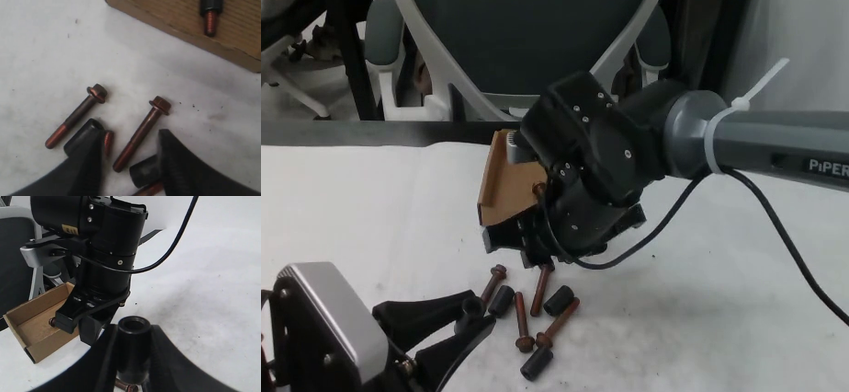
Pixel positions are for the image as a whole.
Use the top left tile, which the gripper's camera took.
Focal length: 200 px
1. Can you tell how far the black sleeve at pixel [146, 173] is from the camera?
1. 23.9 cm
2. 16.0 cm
2.
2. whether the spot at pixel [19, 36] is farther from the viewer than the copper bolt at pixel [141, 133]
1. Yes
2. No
1.
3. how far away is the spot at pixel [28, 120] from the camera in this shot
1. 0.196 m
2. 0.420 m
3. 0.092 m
1.
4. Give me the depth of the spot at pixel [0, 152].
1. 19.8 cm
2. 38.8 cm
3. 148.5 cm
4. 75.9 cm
1.
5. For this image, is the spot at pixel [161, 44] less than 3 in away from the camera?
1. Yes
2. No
2.
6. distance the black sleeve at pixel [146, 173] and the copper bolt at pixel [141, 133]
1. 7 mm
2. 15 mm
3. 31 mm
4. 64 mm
3.
